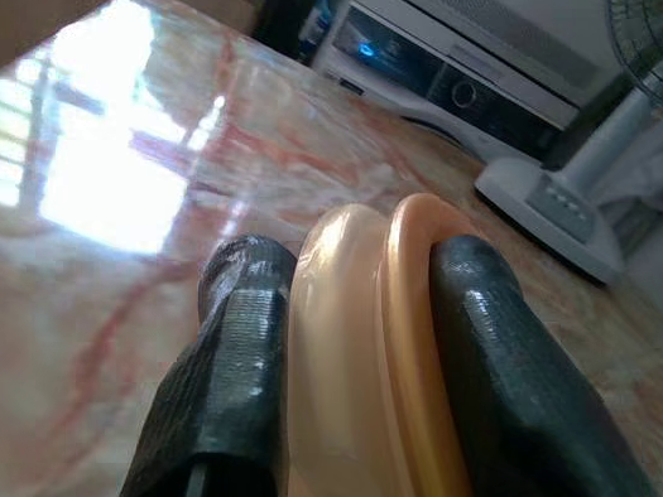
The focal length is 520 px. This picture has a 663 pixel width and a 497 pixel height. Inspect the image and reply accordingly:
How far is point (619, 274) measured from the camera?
2.278 ft

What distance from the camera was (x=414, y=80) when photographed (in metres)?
1.013

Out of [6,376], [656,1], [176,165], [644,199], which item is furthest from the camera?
[644,199]

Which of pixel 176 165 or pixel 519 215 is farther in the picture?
pixel 519 215

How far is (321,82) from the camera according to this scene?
2.565ft

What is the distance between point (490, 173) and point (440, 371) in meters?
0.705

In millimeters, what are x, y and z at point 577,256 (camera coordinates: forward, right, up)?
(688, 330, -11)

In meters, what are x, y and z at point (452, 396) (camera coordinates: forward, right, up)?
(0.070, 0.017, -0.020)

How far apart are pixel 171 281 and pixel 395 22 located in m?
0.850

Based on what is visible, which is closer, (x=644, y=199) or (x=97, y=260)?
(x=97, y=260)

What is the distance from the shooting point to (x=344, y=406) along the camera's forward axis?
0.231ft

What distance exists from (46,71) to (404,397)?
17.04 inches

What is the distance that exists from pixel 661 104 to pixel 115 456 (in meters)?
0.722

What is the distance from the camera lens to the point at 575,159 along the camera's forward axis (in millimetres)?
802

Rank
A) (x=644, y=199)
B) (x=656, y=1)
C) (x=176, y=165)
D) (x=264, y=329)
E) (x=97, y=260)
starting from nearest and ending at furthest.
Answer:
(x=264, y=329) < (x=97, y=260) < (x=176, y=165) < (x=656, y=1) < (x=644, y=199)

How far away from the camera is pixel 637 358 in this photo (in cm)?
57.5

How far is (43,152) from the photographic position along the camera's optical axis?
0.318 m

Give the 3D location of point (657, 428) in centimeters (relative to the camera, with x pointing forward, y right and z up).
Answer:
(46.5, 29.3, -16.2)

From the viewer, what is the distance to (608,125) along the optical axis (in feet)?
2.517

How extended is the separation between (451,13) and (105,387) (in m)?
0.958

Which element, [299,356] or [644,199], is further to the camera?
[644,199]

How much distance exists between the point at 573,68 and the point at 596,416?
3.715 feet

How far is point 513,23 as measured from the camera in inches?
37.92
